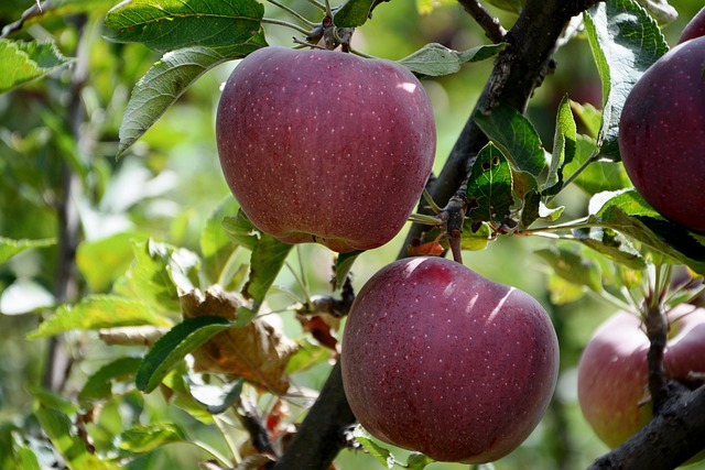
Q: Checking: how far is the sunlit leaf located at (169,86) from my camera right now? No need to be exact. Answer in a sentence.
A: The sunlit leaf located at (169,86) lies at roughly 19 inches from the camera.
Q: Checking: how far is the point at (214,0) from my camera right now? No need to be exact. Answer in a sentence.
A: The point at (214,0) lies at roughly 19 inches from the camera.
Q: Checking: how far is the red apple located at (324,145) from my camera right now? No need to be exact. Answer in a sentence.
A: The red apple located at (324,145) lies at roughly 18 inches from the camera.
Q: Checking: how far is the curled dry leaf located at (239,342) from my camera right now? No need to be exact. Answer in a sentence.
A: The curled dry leaf located at (239,342) lies at roughly 23 inches from the camera.
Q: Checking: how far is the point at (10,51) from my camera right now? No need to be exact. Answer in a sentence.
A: The point at (10,51) lies at roughly 23 inches from the camera.
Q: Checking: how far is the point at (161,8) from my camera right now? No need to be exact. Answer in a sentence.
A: The point at (161,8) lies at roughly 19 inches from the camera.
